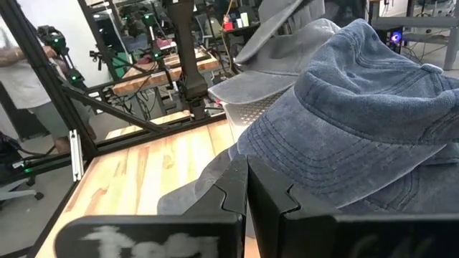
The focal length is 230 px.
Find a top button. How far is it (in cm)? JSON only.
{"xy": [426, 67], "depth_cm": 20.0}
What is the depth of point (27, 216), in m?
2.14
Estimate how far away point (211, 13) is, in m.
3.74
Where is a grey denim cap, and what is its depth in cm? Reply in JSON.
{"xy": [280, 61], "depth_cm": 32.7}
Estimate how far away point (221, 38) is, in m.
3.91
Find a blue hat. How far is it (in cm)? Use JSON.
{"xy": [363, 118], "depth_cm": 17.1}
